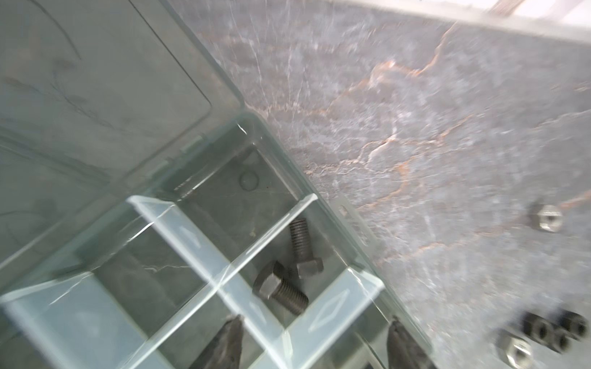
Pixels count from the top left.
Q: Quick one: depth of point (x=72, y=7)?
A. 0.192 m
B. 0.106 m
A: A
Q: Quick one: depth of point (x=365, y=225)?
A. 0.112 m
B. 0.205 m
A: B
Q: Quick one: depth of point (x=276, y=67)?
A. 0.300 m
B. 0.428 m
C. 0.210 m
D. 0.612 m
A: C
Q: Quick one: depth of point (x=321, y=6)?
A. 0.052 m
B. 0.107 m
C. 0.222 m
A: C
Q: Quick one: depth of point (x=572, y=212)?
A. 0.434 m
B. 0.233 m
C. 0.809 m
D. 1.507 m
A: B
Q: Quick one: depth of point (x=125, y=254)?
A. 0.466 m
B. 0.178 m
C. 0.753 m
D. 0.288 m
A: B
